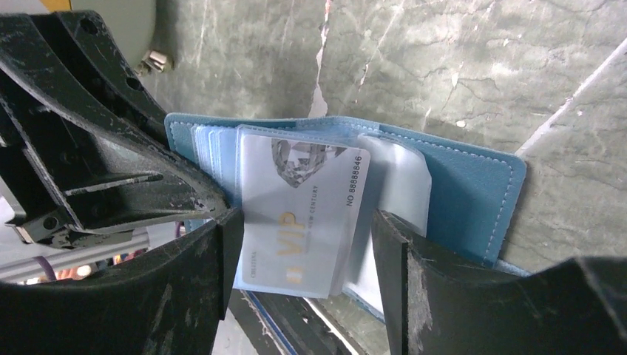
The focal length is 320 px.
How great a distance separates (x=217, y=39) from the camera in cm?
28.6

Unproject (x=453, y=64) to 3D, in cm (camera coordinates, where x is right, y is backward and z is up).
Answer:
(5.3, -12.6, 4.4)

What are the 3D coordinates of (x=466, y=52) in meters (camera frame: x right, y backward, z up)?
(0.056, -0.121, 0.047)

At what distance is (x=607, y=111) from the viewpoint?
0.093 m

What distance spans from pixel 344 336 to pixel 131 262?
163 mm

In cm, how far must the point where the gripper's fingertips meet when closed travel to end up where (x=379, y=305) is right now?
5.5

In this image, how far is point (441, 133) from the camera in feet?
0.442

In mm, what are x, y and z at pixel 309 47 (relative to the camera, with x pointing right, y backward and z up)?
(-6, -191, 76)

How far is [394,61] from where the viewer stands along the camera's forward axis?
14.7 cm

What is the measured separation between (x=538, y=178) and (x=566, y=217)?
15 mm

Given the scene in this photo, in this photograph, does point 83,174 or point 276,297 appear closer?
point 83,174

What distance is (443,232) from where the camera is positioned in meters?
0.136

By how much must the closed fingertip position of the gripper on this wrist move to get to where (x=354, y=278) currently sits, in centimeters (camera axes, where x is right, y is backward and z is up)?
(2.4, -1.4, -3.3)

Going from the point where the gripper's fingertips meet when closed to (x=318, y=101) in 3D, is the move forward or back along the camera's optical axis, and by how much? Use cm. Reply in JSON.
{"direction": "forward", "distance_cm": 4.3}

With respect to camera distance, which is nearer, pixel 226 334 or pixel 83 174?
pixel 83 174

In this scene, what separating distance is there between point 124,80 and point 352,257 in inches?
5.64

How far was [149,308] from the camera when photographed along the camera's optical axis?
0.222ft

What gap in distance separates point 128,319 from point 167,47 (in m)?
0.415

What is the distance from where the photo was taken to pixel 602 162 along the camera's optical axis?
0.313 ft

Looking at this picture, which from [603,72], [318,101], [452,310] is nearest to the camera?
[452,310]

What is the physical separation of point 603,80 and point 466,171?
1.88 inches

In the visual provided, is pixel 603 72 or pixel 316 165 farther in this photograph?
pixel 316 165

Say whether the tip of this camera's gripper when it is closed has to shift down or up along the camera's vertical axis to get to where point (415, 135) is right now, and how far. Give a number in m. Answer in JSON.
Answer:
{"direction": "up", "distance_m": 0.036}

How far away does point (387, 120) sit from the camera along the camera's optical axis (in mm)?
155

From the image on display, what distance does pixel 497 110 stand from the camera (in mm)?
116

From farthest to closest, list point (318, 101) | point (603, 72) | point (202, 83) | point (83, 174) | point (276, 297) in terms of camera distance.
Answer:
point (202, 83) > point (276, 297) > point (318, 101) > point (83, 174) > point (603, 72)

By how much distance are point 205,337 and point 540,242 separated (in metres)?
0.118
